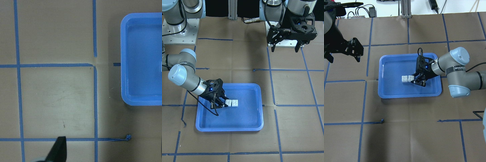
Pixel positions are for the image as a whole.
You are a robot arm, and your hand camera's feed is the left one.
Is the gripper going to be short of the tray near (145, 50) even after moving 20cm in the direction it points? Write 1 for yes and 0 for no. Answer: 1
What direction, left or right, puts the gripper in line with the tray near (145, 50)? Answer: right
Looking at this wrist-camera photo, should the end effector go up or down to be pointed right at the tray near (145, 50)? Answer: up
